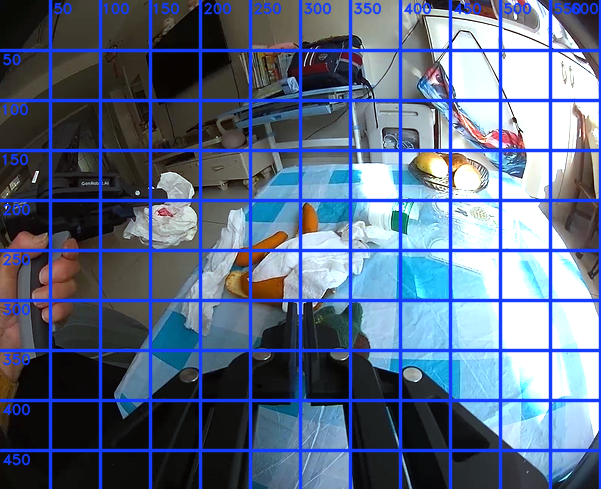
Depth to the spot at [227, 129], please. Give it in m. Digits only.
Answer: 1.35
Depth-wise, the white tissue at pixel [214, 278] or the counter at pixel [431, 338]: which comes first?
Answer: counter
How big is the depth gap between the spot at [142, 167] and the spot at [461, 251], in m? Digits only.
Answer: 2.88
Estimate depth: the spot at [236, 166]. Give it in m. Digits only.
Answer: 1.45
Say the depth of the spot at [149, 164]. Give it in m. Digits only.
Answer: 2.06
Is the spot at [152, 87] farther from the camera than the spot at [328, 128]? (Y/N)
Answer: Y.
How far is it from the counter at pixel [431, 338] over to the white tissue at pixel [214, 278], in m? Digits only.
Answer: 0.21
